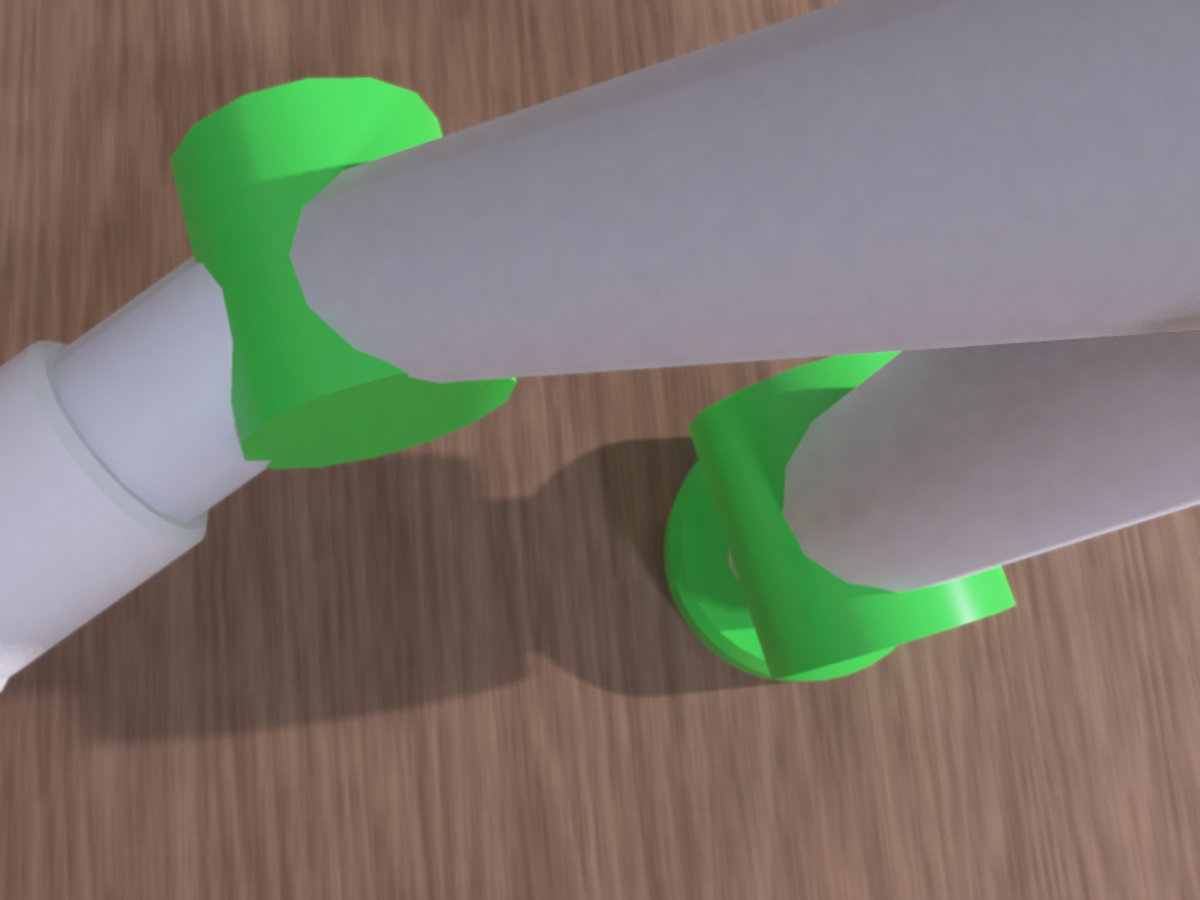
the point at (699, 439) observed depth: 13.5 inches
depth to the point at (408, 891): 16.4 inches
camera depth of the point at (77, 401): 11.2 inches
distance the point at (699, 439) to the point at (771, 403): 1.2 inches
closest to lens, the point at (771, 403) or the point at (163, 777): the point at (771, 403)
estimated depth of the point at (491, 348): 9.4 inches
